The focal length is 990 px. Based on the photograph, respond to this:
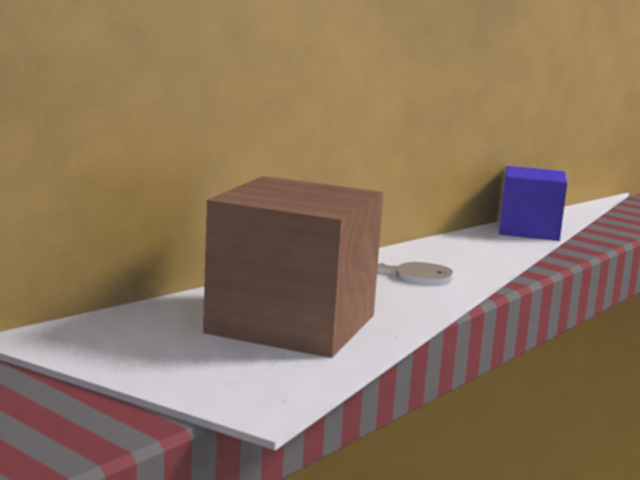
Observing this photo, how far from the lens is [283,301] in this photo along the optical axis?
28.7 centimetres

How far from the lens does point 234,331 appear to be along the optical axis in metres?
0.295

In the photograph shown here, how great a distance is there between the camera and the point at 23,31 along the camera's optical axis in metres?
0.274

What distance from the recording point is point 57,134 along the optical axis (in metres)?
0.289

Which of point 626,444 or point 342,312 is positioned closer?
point 342,312

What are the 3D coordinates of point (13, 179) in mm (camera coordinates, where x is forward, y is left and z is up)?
(282, 87, 17)

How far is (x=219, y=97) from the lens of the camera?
0.327 metres

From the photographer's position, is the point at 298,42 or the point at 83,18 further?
the point at 298,42

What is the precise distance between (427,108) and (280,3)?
0.093 m

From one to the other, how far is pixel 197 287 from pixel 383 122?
0.103 meters

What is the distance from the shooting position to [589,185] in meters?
0.510

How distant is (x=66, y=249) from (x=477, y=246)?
7.21 inches

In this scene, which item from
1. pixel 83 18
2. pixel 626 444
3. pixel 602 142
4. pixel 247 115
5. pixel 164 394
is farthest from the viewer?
pixel 626 444

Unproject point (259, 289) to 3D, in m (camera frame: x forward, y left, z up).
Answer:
(0.289, 0.018, -0.014)

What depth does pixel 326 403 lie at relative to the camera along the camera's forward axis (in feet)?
0.841

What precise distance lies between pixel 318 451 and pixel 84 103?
123 mm

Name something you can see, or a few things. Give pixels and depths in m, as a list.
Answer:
- key (419, 273): 0.362 m

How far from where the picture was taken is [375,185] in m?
0.393
